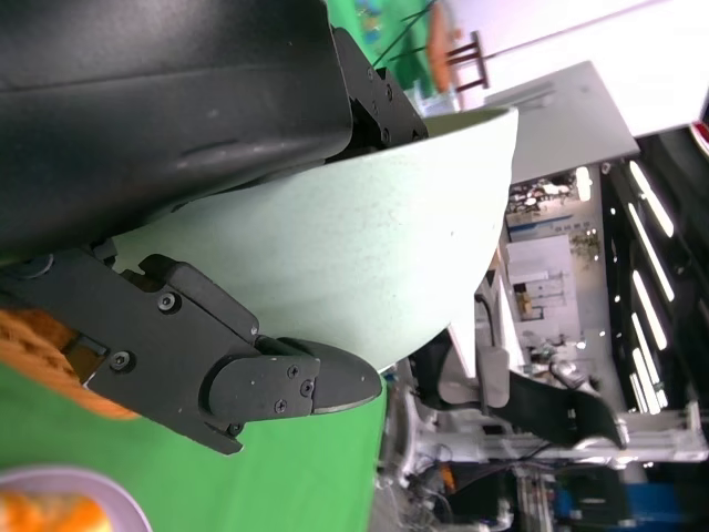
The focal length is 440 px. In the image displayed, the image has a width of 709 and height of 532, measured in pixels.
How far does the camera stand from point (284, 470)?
48.0cm

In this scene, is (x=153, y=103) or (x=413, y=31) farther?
(x=413, y=31)

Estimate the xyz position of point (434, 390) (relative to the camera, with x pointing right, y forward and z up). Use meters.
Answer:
(0.310, 1.846, -0.529)

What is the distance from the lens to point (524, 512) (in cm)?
298.1

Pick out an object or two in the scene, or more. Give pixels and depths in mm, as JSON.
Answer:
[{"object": "bowl", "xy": [366, 233], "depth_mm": 121}]

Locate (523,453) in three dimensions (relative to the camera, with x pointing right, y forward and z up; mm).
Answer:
(888, 2360, -1031)

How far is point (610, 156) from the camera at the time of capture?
1032mm

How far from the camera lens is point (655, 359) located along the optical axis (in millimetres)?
5784

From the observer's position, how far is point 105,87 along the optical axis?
61mm

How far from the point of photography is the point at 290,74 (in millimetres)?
84

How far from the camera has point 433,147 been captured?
0.412 feet

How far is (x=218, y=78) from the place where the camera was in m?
0.073

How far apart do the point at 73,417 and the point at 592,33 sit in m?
1.982

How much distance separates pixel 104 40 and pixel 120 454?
13.26 inches

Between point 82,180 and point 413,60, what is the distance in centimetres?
106.1

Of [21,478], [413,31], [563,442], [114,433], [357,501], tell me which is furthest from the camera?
[563,442]

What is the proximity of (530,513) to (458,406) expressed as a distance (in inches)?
70.19

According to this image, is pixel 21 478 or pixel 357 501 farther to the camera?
pixel 357 501
